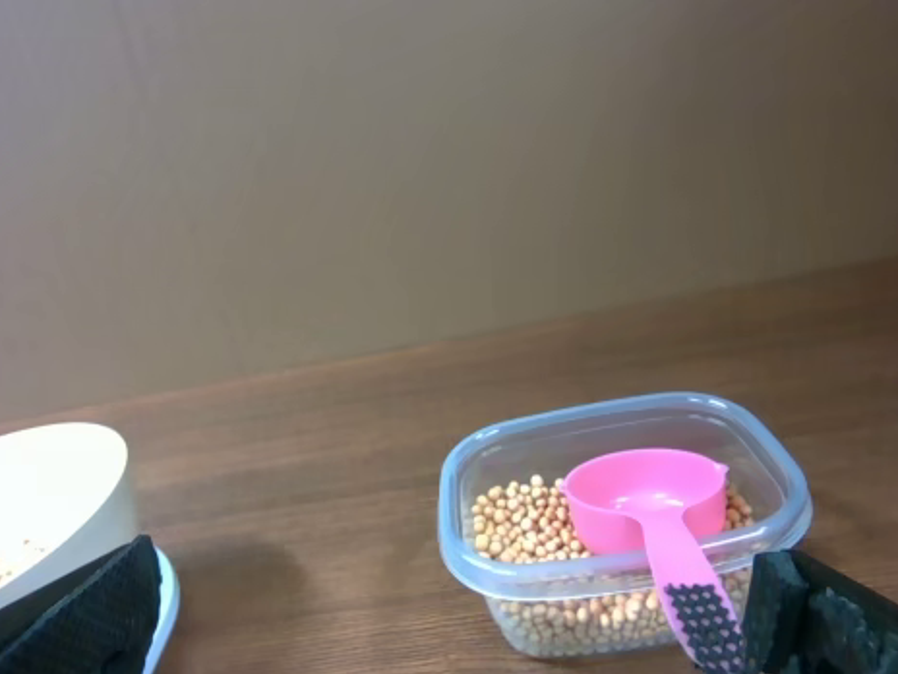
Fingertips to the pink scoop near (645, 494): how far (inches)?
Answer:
9.6 in
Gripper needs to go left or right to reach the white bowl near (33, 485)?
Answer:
left
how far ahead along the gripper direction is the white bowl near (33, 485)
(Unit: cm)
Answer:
23.1 cm
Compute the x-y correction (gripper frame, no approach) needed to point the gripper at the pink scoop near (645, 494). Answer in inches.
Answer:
right by 3.6 in, then down by 5.1 in
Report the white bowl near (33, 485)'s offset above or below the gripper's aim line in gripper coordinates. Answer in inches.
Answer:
down by 6.3 in
